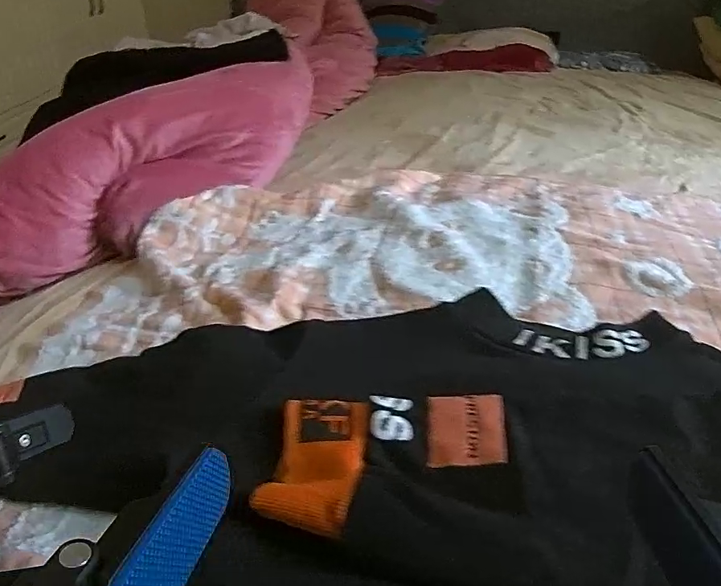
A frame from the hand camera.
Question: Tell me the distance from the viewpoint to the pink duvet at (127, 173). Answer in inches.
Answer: Measured from the camera, the pink duvet at (127, 173) is 23.6 inches away.

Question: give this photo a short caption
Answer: black top laid out on a bed

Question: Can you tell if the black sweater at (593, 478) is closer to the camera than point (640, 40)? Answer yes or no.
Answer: yes

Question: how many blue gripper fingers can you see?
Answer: there is one blue gripper finger.

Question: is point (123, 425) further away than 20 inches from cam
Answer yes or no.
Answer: no

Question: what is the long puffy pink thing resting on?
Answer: it's resting on the bed.

